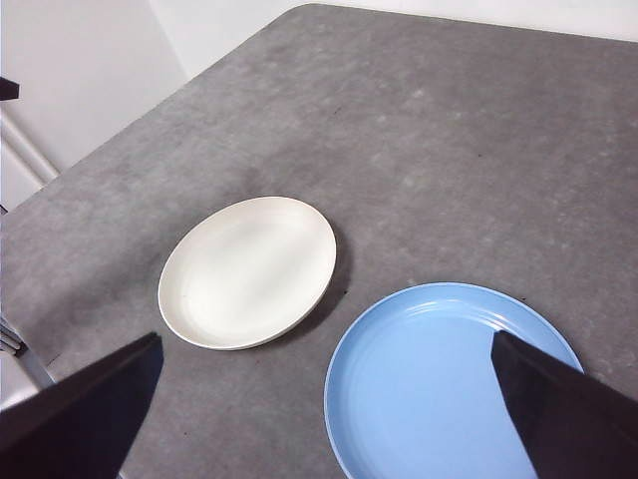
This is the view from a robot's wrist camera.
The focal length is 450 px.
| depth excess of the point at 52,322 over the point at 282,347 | 9.4 centimetres |
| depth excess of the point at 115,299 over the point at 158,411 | 10.5 centimetres |
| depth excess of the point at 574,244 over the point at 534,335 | 6.2 centimetres |
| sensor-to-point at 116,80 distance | 132.3 centimetres |
